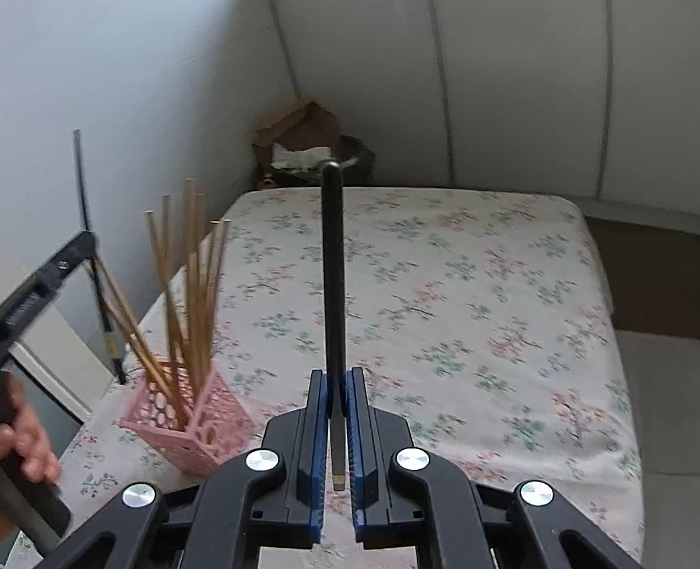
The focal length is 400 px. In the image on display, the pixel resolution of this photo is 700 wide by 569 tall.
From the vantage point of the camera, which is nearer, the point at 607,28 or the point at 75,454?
the point at 75,454

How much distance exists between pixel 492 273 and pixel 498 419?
7.41 inches

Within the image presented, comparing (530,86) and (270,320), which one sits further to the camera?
(530,86)

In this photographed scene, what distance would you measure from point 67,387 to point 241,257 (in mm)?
311

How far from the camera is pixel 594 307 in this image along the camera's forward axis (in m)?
0.383

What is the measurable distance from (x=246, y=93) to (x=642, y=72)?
35.55 inches

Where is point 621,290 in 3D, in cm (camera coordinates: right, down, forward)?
(62.5, 1.4, 75.8)

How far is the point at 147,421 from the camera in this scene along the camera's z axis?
0.301 metres

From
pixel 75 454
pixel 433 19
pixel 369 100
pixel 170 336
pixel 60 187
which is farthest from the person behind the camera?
pixel 369 100

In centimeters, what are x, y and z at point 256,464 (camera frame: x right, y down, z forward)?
(-1.9, 3.8, 7.6)

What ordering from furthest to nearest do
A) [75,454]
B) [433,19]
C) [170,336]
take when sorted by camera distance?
1. [433,19]
2. [75,454]
3. [170,336]

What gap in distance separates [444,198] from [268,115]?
545mm

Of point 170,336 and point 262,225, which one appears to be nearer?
point 170,336

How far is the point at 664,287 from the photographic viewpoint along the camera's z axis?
0.727 m

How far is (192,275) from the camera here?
27.6 cm

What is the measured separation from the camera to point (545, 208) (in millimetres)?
512

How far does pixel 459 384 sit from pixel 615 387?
16.4 centimetres

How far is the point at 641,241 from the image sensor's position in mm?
844

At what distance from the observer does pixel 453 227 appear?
52.4cm

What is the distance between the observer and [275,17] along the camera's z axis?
2.733ft

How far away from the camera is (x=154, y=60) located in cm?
56.1

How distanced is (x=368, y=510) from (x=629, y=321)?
34.15 inches

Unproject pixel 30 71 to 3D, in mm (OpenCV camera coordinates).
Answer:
(-442, -300, 358)
